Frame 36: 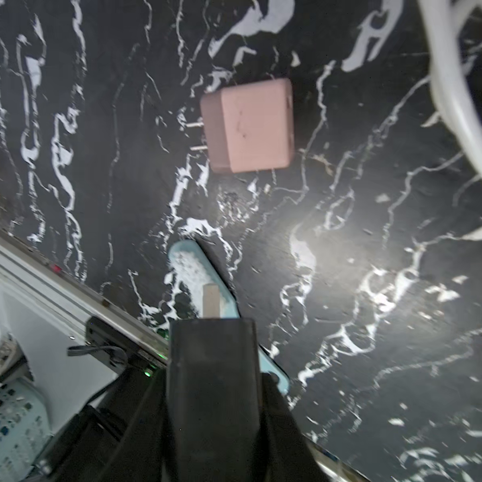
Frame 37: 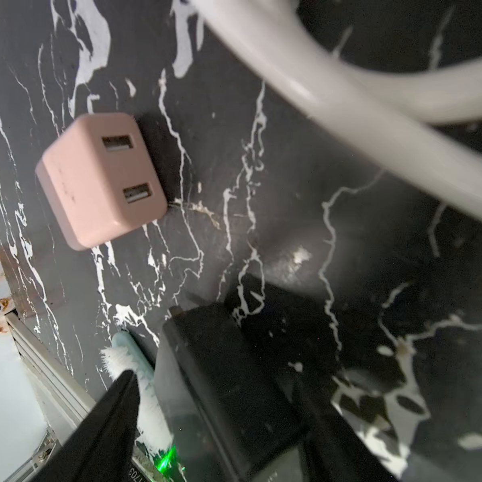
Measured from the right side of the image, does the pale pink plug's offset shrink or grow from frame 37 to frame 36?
shrink

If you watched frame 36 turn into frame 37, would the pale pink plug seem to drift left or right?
left

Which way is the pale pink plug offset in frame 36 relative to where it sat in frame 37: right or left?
right

